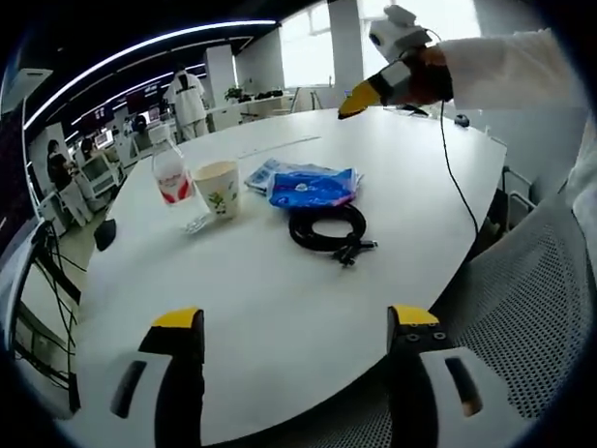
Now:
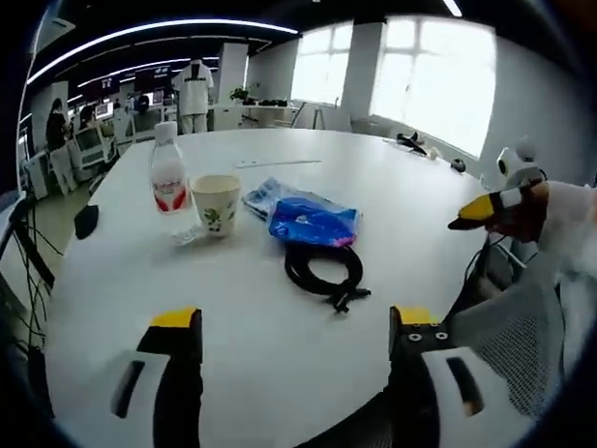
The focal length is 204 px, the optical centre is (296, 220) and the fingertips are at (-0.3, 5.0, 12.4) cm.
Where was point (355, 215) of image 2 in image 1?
[351, 174]
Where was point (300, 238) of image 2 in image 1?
[301, 204]
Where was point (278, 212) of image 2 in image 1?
[277, 184]
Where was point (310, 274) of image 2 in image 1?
[314, 234]
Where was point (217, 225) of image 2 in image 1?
[222, 208]
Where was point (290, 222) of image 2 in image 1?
[291, 192]
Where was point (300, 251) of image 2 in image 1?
[303, 216]
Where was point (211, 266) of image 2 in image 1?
[221, 245]
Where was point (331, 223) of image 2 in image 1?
[329, 185]
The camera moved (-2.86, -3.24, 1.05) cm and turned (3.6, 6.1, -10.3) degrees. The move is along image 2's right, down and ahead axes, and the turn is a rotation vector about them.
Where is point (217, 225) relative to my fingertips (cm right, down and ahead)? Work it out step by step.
Match in image 1: (222, 208)
Lens distortion: too large to triangulate
Depth ≈ 28.3 cm
Right of the camera ≈ -11.6 cm
Down from the camera ≈ 0.8 cm
Offset = (right, down, depth) - fingertips = (-11.6, 0.8, 28.3) - (-0.3, 5.0, 12.4) = (-11.3, -4.2, 15.9) cm
Between the fingers? no
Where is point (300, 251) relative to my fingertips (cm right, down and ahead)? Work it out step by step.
Match in image 1: (303, 216)
Lens distortion: small
With the camera's turn undone = (303, 216) rotated by (-3.6, -6.1, 10.3) degrees = (281, 228)
Disparity in y = 228 - 251 = -23 px
Pixels from centre = 228 - 220 = 8 px
Depth = (focal length · move down - pixels from centre · move ahead) / disparity = (204 · (-3.24) - 8 · 1.05) / (-23) = (-660.96 - 8.4) / (-23) = -669.36 / (-23) = 29.1 cm
Right of the camera = (x - centre x) · depth / focal length = (300 - 296) · 29.1 / 204 = 0.6 cm
Down from the camera = (y - centre y) · depth / focal length = (251 - 220) · 29.1 / 204 = 4.4 cm
Offset = (right, down, depth) - fingertips = (0.6, 4.4, 29.1) - (-0.3, 5.0, 12.4) = (0.9, -0.6, 16.7) cm
Between the fingers? no
